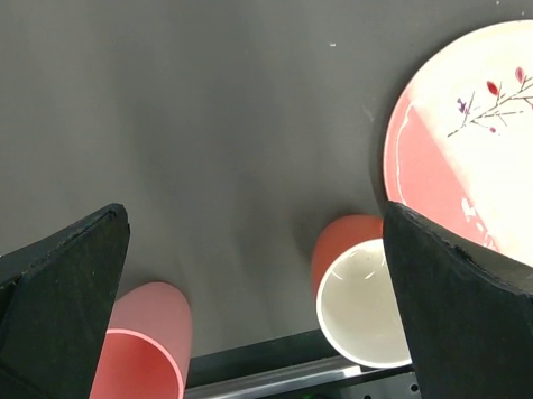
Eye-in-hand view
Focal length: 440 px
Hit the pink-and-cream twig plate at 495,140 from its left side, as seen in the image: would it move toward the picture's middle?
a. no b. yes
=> a.
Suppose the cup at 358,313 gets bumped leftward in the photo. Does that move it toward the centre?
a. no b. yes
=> b.
